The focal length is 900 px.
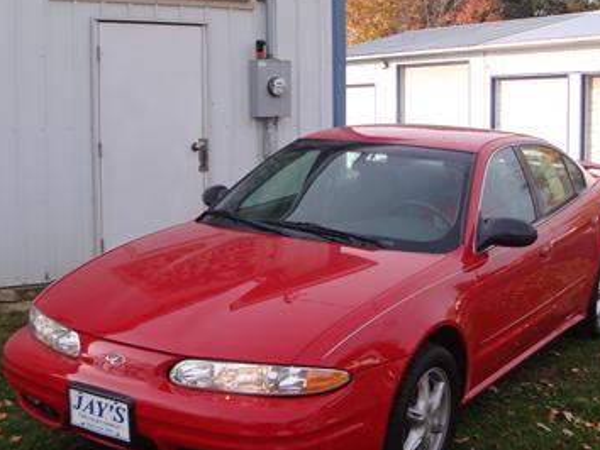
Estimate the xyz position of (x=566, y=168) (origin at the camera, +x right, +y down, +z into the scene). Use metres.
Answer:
(1.79, -0.38, 6.03)

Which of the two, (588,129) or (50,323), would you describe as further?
(588,129)

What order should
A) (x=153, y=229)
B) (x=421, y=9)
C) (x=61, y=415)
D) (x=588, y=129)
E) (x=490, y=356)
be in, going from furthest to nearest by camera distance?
1. (x=421, y=9)
2. (x=588, y=129)
3. (x=153, y=229)
4. (x=490, y=356)
5. (x=61, y=415)

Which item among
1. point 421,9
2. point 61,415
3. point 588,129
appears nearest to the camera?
point 61,415

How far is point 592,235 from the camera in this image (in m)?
5.81

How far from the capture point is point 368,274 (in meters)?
3.86

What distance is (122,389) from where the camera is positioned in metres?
3.38

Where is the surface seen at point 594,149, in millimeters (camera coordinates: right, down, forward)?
(6430, -1656, 19616)

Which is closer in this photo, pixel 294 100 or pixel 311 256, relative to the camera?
pixel 311 256

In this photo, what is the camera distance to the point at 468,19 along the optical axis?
4038 cm

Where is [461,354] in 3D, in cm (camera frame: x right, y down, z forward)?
(73, 58, 408)

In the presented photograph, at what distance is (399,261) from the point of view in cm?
403

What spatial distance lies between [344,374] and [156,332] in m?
0.75

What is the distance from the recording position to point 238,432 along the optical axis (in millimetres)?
3176

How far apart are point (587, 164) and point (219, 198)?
365 centimetres

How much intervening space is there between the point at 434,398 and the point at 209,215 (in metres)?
1.78

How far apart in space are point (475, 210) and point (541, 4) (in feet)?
149

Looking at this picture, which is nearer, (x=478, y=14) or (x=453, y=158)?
(x=453, y=158)

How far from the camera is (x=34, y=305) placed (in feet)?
13.4

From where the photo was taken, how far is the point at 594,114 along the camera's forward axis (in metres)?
19.5

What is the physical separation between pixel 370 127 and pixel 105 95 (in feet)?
10.2

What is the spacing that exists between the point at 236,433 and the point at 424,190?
1917 millimetres

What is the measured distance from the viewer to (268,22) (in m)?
8.45
